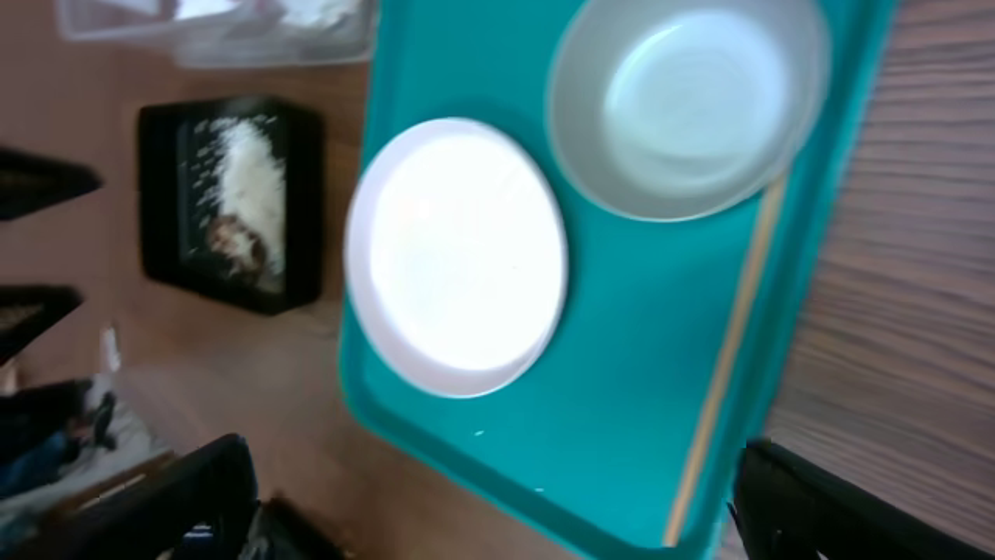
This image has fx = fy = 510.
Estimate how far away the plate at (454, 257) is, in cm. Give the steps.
Real span ≈ 19.1 cm
Edges: (457, 119), (457, 397)
Apparent span = 397 − 119 = 278 px
Distance = focal length × real span ÷ apparent span = 510 × 19.1 ÷ 278 = 35.0 cm
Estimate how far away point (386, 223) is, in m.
0.39
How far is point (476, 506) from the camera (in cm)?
37.1
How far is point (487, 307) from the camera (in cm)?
34.7
